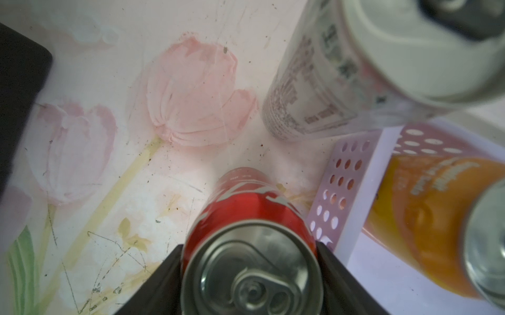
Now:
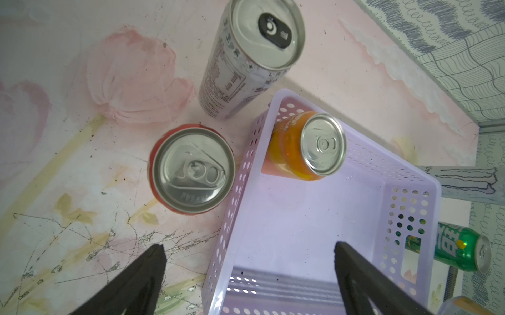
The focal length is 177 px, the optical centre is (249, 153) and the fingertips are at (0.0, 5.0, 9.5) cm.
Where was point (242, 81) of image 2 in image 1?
[343, 120]
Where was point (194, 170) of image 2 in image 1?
[248, 291]
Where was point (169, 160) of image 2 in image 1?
[212, 265]
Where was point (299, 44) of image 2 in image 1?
out of view
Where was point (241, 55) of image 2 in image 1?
[361, 75]
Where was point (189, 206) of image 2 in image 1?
out of view
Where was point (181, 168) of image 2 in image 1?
[227, 285]
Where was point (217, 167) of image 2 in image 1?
[288, 290]
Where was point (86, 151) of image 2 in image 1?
[144, 176]
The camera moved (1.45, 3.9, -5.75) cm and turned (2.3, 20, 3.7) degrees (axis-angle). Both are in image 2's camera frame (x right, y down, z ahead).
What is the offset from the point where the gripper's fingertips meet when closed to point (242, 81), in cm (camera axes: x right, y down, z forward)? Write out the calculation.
In image 1: (343, 120)
Lens distortion: small, but non-square pixels can throw off triangulation
Depth by eye ~ 12.9 cm
Right of the camera ~ -0.5 cm
Down from the camera ~ -4.9 cm
Offset = (right, down, depth) - fingertips = (-0.5, -4.9, 12.9) - (0.0, 5.0, 9.5) = (-0.5, -9.9, 3.4) cm
Would the fingertips close on that exact spot? no
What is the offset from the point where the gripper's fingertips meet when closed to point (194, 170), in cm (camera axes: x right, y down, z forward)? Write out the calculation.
In image 1: (248, 291)
Lens distortion: small
Without the rotation = (248, 291) rotated by (-2.3, -20, -3.7) degrees = (193, 313)
Parallax in y = 313 - 170 = 143 px
Pixels from centre = 313 - 153 = 160 px
Depth = (focal length * move down - pixels from centre * move ahead) / parallax = (177 * 3.9 - 160 * (-5.75)) / 143 = (690.3 - (-920)) / 143 = 1610.3 / 143 = 11.3 cm
Right of the camera = (x - centre x) * depth / focal length = (194 - 249) * 11.3 / 177 = -3.5 cm
Down from the camera = (y - centre y) * depth / focal length = (170 - 153) * 11.3 / 177 = 1.1 cm
Offset = (right, down, depth) - fingertips = (-3.5, 1.1, 11.3) - (0.0, 5.0, 9.5) = (-3.5, -3.9, 1.8) cm
Would the fingertips close on that exact spot? no
